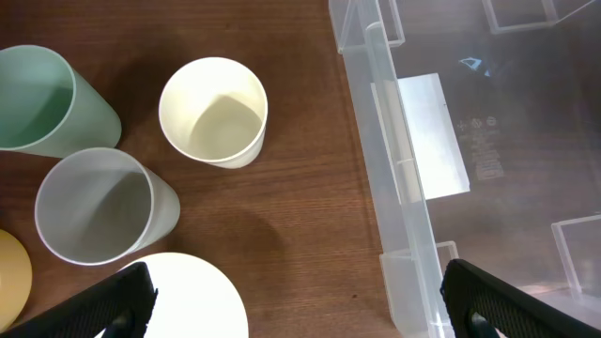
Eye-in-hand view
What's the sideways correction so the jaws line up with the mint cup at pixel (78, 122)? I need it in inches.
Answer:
6.4 inches to the left
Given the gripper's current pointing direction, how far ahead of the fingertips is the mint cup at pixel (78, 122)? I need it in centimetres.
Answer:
~14.1 centimetres
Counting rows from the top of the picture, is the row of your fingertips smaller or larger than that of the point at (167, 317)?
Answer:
smaller
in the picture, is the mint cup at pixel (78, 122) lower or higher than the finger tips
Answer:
higher
